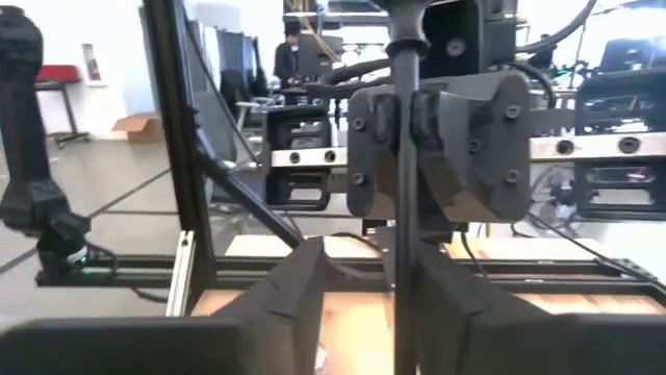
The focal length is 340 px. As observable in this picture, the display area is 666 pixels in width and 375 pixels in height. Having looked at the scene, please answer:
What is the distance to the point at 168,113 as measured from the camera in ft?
1.533

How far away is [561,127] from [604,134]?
0.054 feet

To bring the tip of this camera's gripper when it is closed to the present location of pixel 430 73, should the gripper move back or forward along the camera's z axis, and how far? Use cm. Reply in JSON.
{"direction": "forward", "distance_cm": 7.0}

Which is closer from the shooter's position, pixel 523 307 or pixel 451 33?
pixel 523 307

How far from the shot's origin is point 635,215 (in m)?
0.136

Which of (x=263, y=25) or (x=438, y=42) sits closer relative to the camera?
(x=438, y=42)

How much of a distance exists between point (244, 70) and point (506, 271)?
13.772ft

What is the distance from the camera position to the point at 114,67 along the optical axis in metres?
4.266

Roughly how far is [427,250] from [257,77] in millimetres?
4481

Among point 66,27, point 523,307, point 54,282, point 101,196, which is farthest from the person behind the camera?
point 66,27

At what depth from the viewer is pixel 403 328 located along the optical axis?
0.304ft

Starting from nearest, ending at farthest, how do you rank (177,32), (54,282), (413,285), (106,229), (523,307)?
(523,307) < (413,285) < (177,32) < (54,282) < (106,229)

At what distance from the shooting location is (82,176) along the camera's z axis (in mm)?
3341

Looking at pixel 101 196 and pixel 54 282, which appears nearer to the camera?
pixel 54 282

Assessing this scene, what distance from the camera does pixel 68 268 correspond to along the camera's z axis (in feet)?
1.878

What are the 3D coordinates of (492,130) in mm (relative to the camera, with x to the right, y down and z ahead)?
(63, -23, 131)

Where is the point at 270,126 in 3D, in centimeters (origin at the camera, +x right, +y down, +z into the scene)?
(-3.4, -3.6, 19.1)

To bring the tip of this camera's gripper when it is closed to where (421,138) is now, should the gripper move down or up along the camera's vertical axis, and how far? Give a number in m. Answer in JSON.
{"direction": "up", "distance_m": 0.033}

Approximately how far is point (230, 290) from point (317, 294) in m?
0.514

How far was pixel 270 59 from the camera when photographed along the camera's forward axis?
14.142ft

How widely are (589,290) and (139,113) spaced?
511.7 centimetres

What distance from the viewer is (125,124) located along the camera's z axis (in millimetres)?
4432

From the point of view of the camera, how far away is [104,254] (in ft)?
2.039

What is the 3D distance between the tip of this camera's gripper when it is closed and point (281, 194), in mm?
90

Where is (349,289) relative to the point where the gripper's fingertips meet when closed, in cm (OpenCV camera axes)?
(2.0, 14.3, 44.0)

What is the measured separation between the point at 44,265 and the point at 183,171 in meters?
0.315

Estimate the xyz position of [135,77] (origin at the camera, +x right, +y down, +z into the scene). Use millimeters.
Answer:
(-2531, -1461, 4363)
